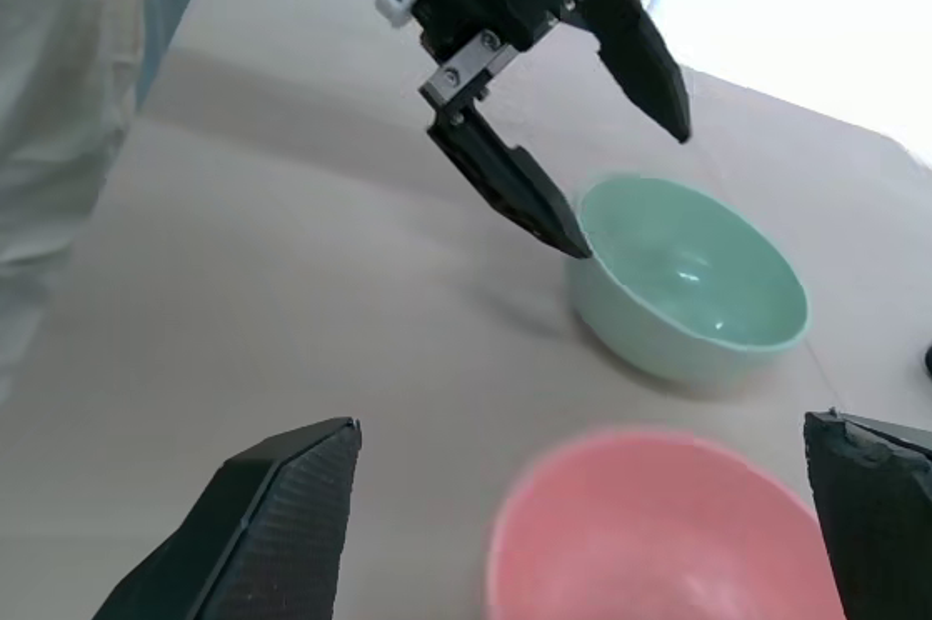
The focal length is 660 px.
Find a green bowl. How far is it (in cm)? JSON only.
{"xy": [684, 289], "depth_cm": 37.8}
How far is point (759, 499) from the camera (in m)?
0.247
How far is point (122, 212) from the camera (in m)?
0.286
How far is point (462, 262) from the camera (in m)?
0.339
